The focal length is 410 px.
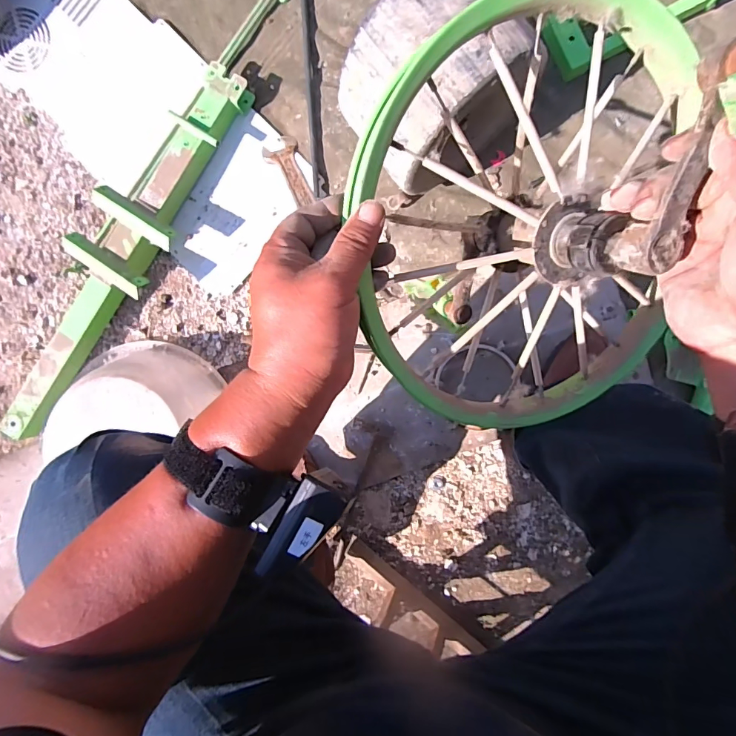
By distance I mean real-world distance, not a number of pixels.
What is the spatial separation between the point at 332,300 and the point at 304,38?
720 mm

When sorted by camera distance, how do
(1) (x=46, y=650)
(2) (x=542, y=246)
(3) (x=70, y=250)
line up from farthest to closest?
(3) (x=70, y=250)
(2) (x=542, y=246)
(1) (x=46, y=650)

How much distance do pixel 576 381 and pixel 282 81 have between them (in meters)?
0.702

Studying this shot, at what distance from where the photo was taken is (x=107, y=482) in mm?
295

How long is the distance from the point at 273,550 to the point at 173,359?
61.0cm

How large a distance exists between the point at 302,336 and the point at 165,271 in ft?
2.100

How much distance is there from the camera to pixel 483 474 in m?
0.750

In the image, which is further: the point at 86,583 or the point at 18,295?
the point at 18,295

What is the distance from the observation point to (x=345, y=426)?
75.9cm

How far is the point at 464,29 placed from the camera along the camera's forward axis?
0.242 m

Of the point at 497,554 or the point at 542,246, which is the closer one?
the point at 542,246

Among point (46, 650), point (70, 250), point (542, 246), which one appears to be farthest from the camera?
point (70, 250)

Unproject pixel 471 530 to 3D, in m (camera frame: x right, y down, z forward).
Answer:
(0.186, 0.292, 0.755)

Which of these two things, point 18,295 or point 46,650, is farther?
point 18,295

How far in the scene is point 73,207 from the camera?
0.751 meters

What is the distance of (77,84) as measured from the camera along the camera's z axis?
71.8 cm

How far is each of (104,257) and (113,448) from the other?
1.682ft

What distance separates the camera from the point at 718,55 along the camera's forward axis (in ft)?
0.637

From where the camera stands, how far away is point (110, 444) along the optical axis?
0.319m

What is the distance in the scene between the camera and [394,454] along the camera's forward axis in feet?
2.497

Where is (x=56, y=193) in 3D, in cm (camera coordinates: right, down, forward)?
(-58.0, -32.6, 74.9)

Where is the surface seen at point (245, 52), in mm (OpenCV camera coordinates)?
(-216, -557, 712)

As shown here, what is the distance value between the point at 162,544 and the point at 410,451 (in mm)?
566
